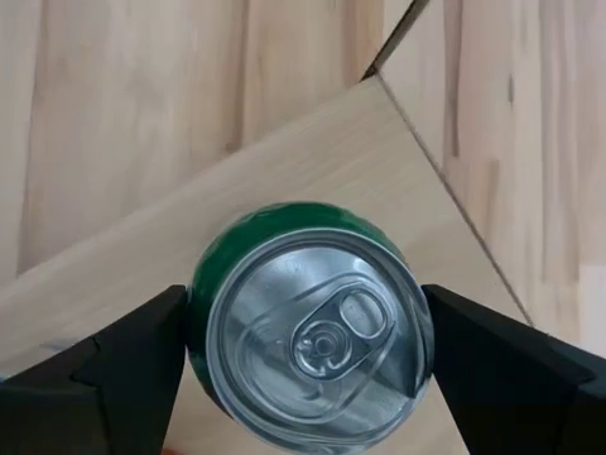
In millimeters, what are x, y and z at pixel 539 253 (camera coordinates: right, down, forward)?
(160, 18, 288)

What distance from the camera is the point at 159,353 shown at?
80 mm

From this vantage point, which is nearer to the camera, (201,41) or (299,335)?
(299,335)

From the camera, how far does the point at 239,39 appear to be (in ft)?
0.88

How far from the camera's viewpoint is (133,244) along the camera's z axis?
0.689 feet

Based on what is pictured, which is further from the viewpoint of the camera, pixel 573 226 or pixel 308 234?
pixel 573 226

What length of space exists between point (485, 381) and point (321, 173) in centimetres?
16.1

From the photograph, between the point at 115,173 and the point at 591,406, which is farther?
the point at 115,173

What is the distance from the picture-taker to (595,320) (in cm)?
29.1

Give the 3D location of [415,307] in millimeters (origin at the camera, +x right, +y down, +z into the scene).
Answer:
(25, 18, 93)

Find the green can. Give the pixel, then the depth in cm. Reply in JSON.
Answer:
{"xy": [309, 330], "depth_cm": 9.0}

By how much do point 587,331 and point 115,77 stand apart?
0.36 m

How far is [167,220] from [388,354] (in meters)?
0.15

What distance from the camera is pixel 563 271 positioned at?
290 mm

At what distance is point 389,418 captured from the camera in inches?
3.64

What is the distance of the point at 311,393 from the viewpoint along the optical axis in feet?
0.30

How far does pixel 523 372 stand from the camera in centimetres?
7.0

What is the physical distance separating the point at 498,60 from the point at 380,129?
129mm
